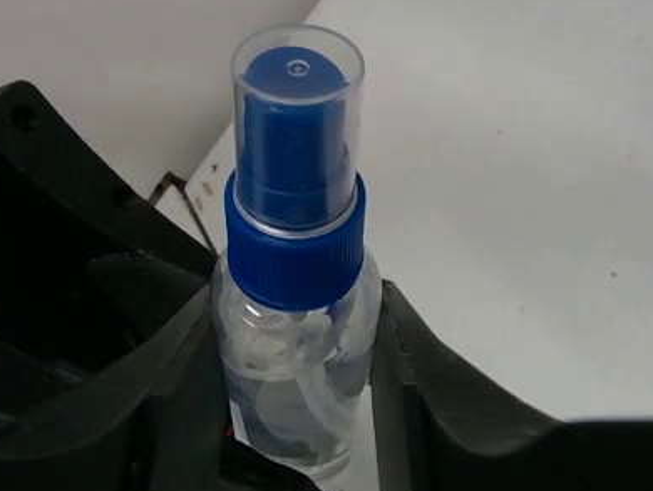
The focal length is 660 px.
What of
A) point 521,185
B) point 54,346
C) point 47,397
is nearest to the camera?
point 47,397

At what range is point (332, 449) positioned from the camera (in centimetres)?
15.2

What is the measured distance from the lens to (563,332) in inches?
14.51

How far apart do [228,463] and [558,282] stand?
284mm

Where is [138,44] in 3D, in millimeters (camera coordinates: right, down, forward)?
(-195, -209, 675)

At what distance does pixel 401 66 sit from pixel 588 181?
8.60 inches

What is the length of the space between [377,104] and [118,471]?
0.51 meters

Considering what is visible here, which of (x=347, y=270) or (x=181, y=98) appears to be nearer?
(x=347, y=270)

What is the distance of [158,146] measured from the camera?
2.445 ft

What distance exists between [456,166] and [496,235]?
0.07 metres

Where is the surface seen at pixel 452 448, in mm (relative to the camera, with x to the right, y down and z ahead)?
(11, 18, 60)

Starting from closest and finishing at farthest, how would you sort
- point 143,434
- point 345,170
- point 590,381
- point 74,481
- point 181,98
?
1. point 74,481
2. point 143,434
3. point 345,170
4. point 590,381
5. point 181,98

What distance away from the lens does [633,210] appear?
1.195 ft

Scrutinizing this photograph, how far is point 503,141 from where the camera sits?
447 millimetres

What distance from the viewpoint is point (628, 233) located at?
361 mm

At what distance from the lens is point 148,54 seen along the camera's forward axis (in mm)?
684

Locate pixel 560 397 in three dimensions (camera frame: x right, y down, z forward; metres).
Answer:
(0.125, 0.081, 0.357)

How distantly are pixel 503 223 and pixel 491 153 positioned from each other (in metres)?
0.06

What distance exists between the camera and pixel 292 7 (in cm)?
71.6

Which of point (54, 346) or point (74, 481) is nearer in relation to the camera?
point (74, 481)

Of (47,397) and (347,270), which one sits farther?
(47,397)

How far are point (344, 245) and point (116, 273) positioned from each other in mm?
91

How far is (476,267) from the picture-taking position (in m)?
0.42
